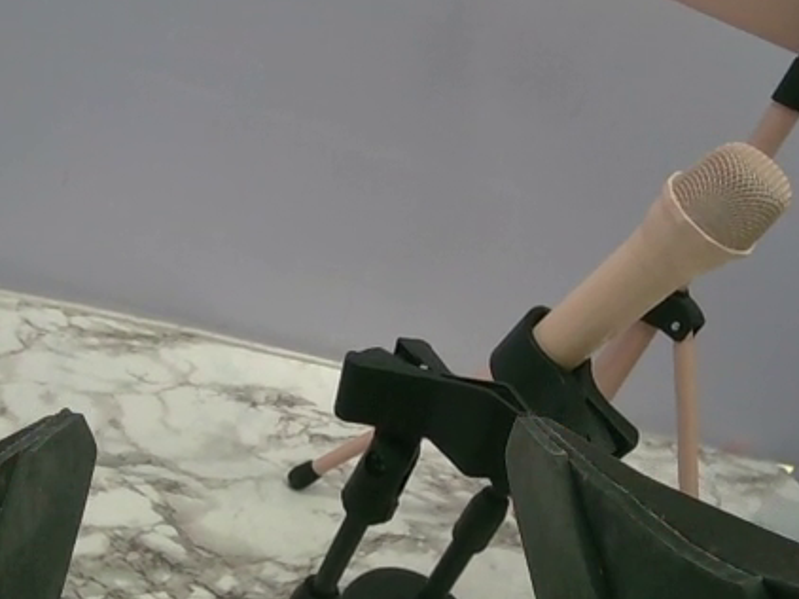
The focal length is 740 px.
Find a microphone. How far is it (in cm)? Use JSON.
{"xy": [714, 209], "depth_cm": 32.2}
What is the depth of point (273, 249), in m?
0.75
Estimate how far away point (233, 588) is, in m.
0.53
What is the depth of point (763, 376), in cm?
91.1
